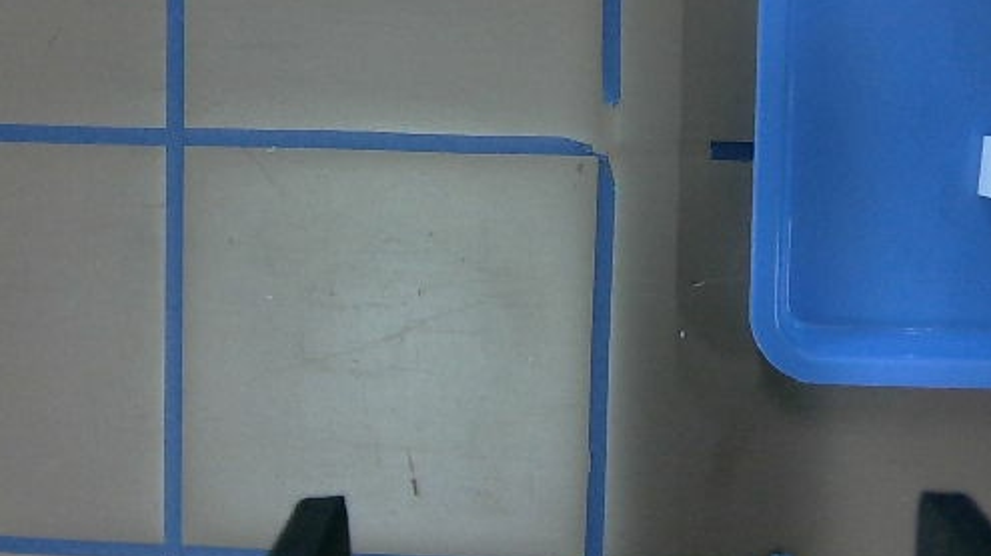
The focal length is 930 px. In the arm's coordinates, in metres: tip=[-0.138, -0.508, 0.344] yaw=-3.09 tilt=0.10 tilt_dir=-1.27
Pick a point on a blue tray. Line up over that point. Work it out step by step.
Blue tray: at (949, 7)
Spot straight below the gripper: (609, 264)
Offset right in the picture ≈ 0.184 m
Offset up in the picture ≈ 0.137 m
Picture right, in the arm's axes = (cos(yaw), sin(yaw)) = (cos(-3.09), sin(-3.09)) = (-0.999, -0.052)
Picture up, in the arm's axes = (-sin(yaw), cos(yaw)) = (0.052, -0.999)
Move = offset right · picture right + offset up · picture up = 0.184 · (-0.999, -0.052) + 0.137 · (0.052, -0.999) = (-0.177, -0.146) m
New position = tip + move = (-0.138, -0.508) + (-0.177, -0.146) = (-0.315, -0.654) m
Distance to move = √((-0.177)² + (-0.146)²) = 0.229 m
Already lined up (within 0.02 m)? 0.229 ≥ 0.02, so no
